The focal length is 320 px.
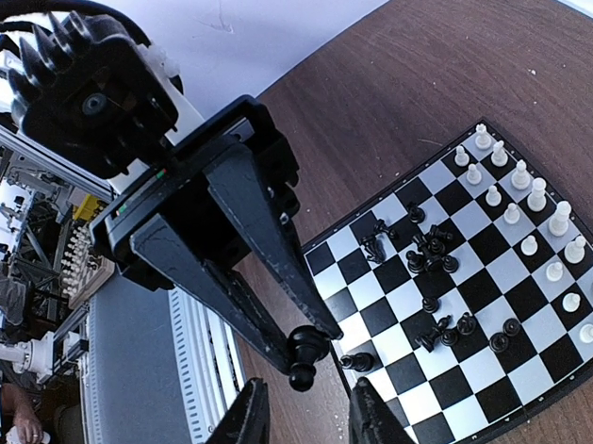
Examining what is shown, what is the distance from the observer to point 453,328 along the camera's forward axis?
0.251m

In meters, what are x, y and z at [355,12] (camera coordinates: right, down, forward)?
(0.120, -0.429, 0.552)

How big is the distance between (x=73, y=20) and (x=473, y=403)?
0.328 metres

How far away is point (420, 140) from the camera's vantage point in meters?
0.366

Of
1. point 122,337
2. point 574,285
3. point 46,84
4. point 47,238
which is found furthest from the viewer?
point 47,238

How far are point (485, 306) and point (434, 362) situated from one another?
0.220 feet

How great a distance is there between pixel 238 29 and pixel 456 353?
0.637 metres

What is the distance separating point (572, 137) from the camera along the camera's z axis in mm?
250

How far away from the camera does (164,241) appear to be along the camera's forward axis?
114mm

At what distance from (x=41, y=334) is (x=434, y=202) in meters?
3.339

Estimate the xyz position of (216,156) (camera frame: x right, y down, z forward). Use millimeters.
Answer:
(-32, -26, 124)

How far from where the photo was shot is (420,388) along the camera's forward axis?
0.245m

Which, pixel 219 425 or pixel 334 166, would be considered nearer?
pixel 219 425

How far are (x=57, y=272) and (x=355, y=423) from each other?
3.780 metres

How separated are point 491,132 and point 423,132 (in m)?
0.091

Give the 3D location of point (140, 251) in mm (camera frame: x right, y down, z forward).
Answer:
(-60, 11, 114)

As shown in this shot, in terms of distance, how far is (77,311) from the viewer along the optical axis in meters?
0.736

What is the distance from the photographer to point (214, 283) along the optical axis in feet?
0.362

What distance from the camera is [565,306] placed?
195 mm

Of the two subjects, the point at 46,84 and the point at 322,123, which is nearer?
the point at 46,84

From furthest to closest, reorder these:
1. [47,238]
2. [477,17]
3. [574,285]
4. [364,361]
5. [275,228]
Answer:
[47,238], [477,17], [364,361], [574,285], [275,228]

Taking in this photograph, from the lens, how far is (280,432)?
12.45 inches

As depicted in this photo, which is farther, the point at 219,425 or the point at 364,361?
the point at 364,361
